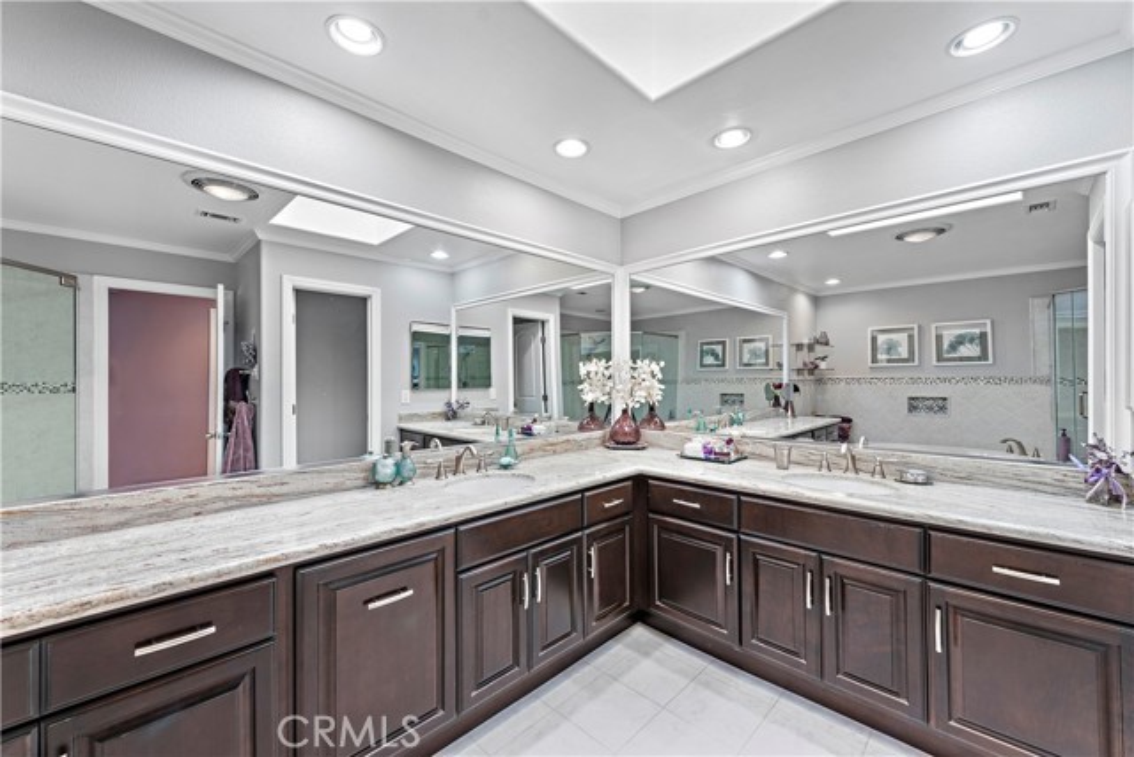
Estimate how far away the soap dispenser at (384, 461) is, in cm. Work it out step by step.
Edge pixels: (384, 438), (384, 487)
Actual size: about 20.1 cm
Apparent size = 487 - 438 = 49 px
Focal length: about 470 px
Distance = focal length * actual size / apparent size = 470 * 20.1 / 49 = 192.8 cm
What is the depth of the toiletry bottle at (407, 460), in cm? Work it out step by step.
Edge pixels: (406, 441), (406, 483)
Actual size: about 18.4 cm
Apparent size = 483 - 441 = 42 px
Distance = focal length * actual size / apparent size = 470 * 18.4 / 42 = 205.9 cm
